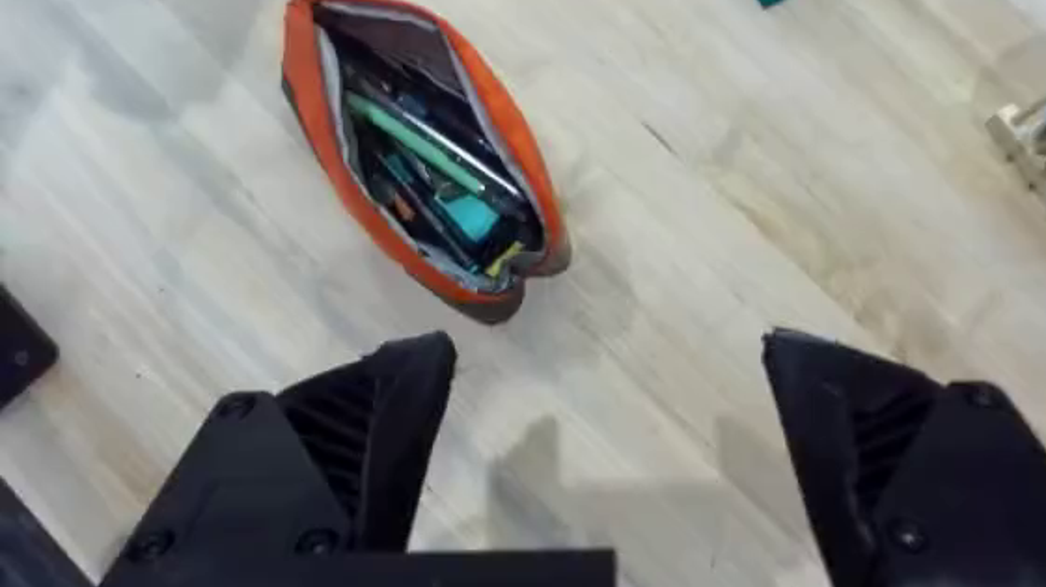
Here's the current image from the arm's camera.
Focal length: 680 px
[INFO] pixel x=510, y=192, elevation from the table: 5.0 cm
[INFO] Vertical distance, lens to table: 44.3 cm
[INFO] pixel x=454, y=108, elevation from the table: 4.4 cm
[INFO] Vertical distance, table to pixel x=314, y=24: 9.1 cm
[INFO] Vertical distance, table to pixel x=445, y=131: 4.3 cm
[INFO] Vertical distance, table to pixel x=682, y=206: 0.0 cm
